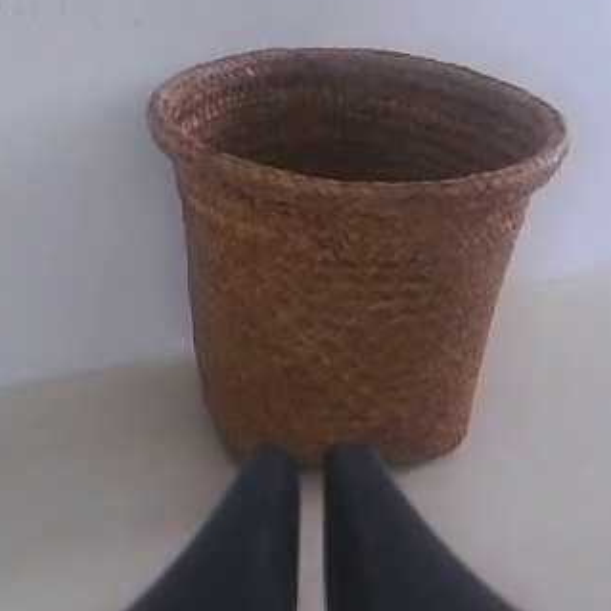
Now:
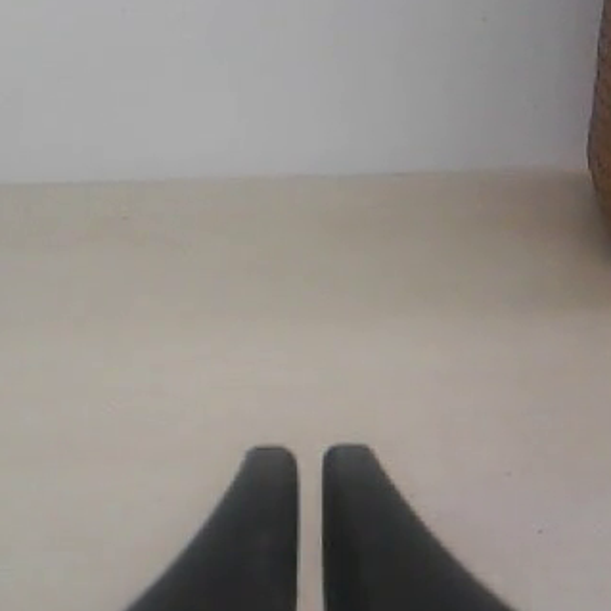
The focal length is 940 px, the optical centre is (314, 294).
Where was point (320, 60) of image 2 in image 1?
out of view
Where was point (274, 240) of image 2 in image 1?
out of view
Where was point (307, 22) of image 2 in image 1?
out of view
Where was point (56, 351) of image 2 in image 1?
out of view
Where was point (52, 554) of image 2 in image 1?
out of view
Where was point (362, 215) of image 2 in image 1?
out of view
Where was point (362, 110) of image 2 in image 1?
out of view
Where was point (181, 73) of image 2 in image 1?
out of view
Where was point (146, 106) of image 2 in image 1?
out of view
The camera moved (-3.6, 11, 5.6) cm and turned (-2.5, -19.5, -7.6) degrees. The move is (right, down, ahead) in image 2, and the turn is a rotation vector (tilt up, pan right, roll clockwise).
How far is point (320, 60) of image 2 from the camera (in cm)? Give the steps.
Match in image 1: out of view, so can't triangulate
Depth by eye ≈ 63.4 cm
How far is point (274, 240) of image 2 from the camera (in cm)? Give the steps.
Match in image 1: out of view, so can't triangulate
Depth by eye ≈ 60.1 cm
